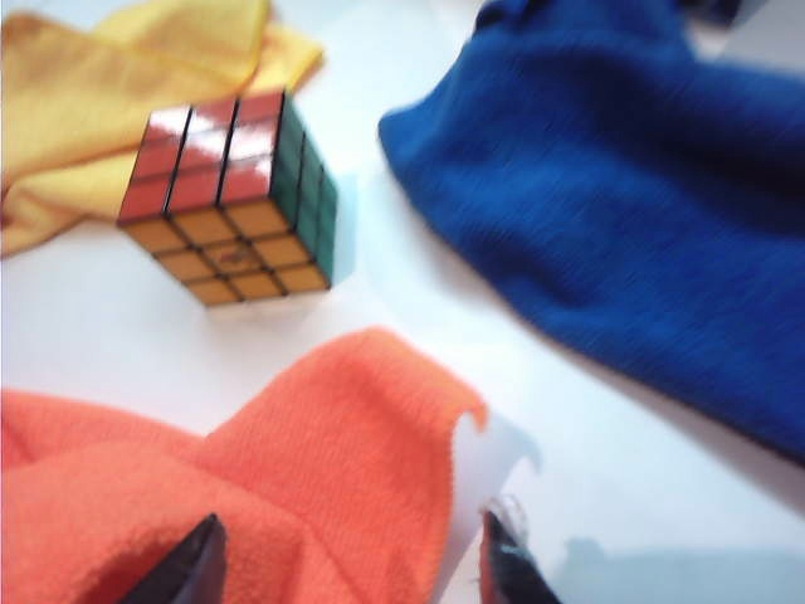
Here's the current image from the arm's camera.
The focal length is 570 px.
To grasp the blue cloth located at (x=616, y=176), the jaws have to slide right.
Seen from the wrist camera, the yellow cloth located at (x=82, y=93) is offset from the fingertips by 0.17m to the left.
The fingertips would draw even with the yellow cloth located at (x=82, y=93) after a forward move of 0.24m.
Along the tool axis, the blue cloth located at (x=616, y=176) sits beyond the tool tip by 0.14m.
